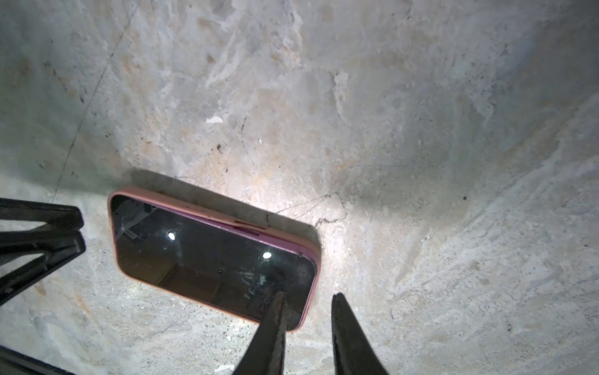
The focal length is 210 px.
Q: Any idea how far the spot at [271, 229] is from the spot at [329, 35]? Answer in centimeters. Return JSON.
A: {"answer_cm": 11.7}
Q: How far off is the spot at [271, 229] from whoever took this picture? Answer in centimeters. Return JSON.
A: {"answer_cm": 14.8}
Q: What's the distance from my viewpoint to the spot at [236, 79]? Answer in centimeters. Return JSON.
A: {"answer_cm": 12.7}
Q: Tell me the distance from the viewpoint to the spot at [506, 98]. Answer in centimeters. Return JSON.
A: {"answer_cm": 11.2}
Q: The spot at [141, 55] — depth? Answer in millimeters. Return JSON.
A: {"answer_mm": 130}
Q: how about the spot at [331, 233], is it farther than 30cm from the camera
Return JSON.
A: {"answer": false}
